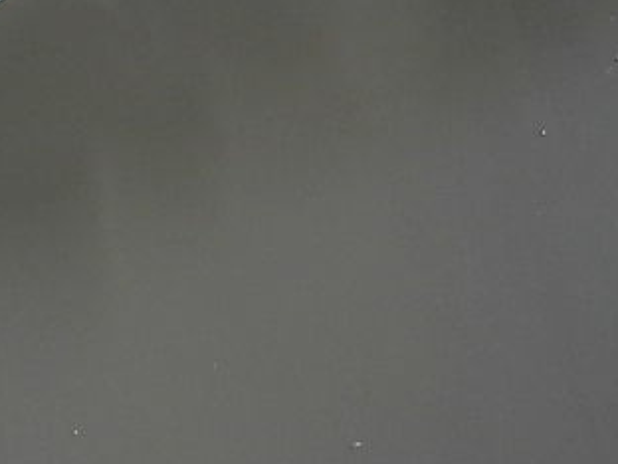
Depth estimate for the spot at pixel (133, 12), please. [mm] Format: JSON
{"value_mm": 435}
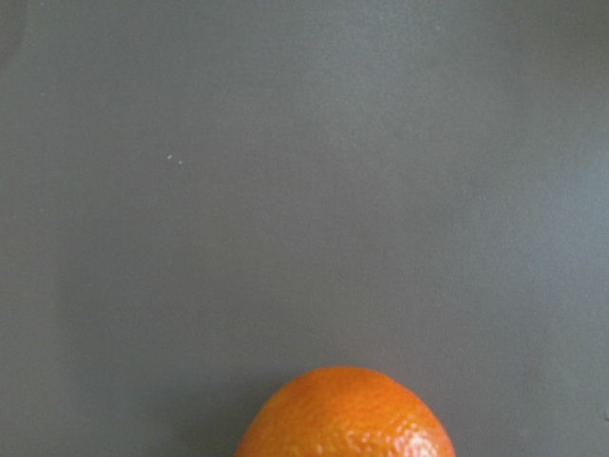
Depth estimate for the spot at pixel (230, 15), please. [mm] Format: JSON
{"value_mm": 199}
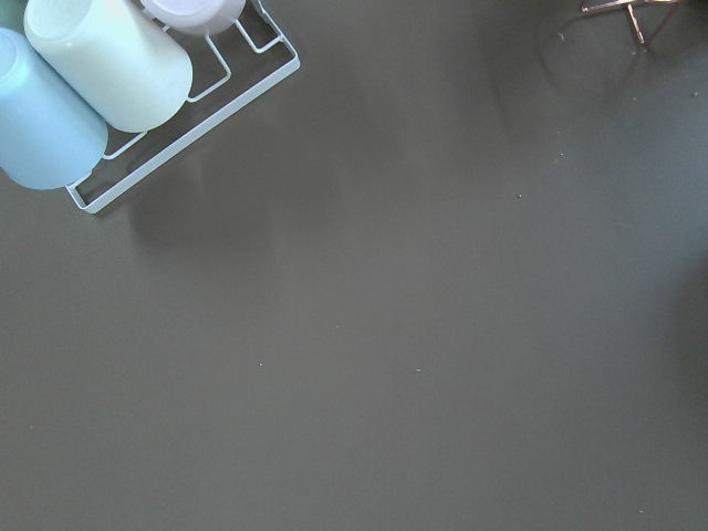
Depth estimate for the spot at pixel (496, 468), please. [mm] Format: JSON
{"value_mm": 379}
